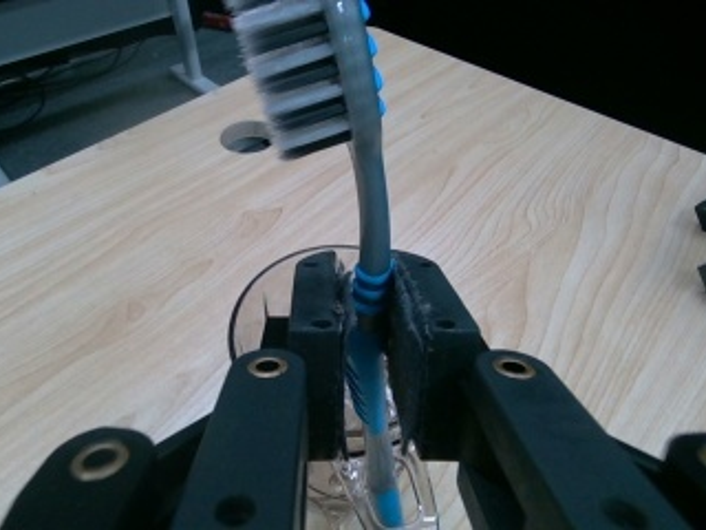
I want to know how far the point at (508,475) is from the camera. Answer: 0.061 m
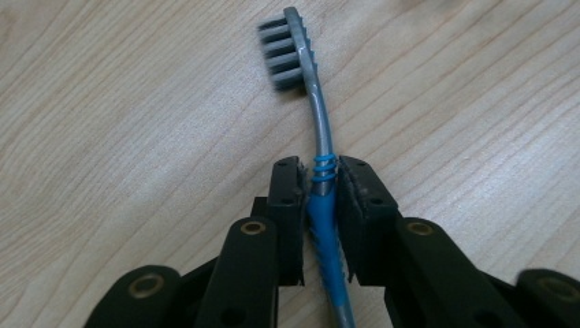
I want to know how far the toothbrush at pixel (316,103) is from the camera. Answer: 0.093 m
